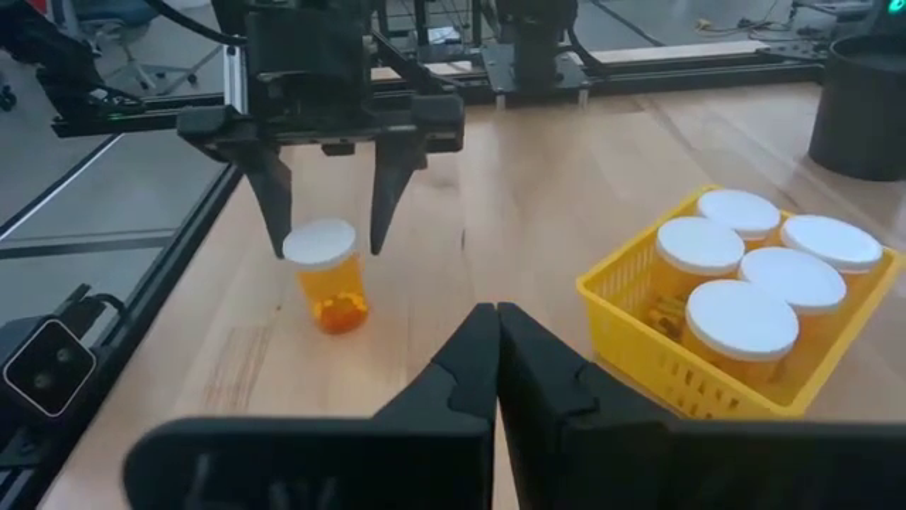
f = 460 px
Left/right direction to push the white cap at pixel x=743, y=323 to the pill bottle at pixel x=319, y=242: left.
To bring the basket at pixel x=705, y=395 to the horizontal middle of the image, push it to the left.
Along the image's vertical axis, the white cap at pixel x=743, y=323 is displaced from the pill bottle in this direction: down.
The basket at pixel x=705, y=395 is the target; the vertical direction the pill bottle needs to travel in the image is down.
